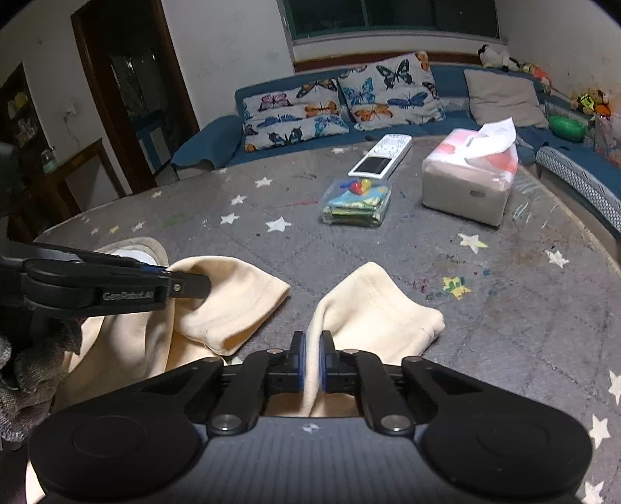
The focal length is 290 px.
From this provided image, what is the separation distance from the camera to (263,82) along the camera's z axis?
1627mm

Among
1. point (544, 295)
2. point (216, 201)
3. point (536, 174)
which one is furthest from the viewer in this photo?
point (536, 174)

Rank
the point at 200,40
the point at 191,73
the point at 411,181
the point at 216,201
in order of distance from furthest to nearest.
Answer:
the point at 191,73
the point at 200,40
the point at 216,201
the point at 411,181

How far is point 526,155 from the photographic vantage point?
3.645 ft

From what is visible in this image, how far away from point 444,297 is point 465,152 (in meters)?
0.146

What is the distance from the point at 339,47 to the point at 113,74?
1994 mm

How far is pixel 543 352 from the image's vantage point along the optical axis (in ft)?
0.457

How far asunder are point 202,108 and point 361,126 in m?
1.181

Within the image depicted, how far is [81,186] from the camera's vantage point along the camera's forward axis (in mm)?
2083

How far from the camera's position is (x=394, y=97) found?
4.851 feet

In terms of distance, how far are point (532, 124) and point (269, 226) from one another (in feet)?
6.620

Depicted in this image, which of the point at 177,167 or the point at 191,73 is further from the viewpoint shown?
the point at 191,73

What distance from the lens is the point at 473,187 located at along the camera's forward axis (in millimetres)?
227

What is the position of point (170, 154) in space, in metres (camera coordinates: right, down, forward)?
(-1.767, -1.446, 3.170)

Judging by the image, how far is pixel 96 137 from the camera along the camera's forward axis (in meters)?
1.826

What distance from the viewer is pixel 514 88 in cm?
130.6

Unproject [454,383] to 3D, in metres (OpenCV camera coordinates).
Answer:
(0.042, 0.033, 0.071)

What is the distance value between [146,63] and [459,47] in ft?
12.265

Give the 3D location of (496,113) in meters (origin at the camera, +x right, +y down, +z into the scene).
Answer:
(1.213, -1.008, 1.378)

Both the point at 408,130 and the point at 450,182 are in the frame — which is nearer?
the point at 450,182

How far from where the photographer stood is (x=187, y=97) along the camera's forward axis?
1715 mm

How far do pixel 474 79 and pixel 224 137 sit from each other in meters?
1.651

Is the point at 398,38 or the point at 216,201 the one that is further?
the point at 398,38
